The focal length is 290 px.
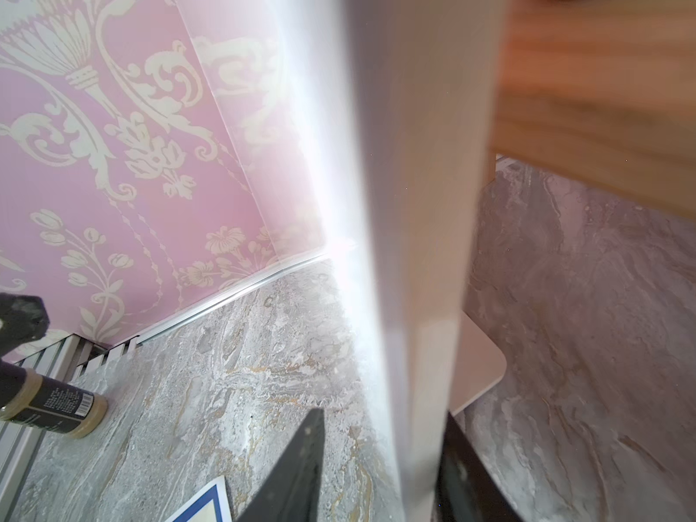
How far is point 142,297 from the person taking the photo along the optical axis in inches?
17.54

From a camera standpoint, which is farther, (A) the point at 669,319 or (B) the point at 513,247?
(B) the point at 513,247

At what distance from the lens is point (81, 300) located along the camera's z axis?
423 mm

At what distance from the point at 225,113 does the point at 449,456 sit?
0.352 m

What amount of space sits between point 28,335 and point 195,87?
0.820ft

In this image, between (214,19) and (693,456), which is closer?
(693,456)

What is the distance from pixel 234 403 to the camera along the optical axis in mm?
289

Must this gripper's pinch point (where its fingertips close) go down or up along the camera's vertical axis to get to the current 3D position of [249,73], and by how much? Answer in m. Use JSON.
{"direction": "up", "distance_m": 0.219}

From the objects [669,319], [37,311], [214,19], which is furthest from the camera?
[214,19]

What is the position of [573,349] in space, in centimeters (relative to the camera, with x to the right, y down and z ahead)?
(17.3, 6.3, 20.9)

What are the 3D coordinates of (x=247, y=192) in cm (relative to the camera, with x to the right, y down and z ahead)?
(-12.7, -8.3, 38.9)

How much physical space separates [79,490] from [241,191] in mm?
311

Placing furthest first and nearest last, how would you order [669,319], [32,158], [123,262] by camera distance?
1. [123,262]
2. [32,158]
3. [669,319]

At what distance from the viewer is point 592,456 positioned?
0.564 feet

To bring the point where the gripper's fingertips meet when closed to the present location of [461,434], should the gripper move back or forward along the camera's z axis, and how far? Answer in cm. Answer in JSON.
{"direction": "back", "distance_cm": 1.8}

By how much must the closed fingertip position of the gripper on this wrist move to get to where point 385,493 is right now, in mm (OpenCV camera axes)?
(17, 100, 107)

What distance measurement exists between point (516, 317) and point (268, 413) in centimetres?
23.1

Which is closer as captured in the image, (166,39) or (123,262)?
(166,39)

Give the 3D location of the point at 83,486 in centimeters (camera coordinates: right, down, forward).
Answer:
(-23.9, 19.1, 29.3)

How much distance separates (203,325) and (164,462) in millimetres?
132

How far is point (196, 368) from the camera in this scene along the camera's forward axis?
1.091ft

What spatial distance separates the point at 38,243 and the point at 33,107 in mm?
150

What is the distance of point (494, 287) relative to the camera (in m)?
0.263

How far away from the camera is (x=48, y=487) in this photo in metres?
0.306

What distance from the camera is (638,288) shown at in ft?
0.712

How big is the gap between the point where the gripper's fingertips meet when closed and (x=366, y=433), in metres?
0.155

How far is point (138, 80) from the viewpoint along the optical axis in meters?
0.294
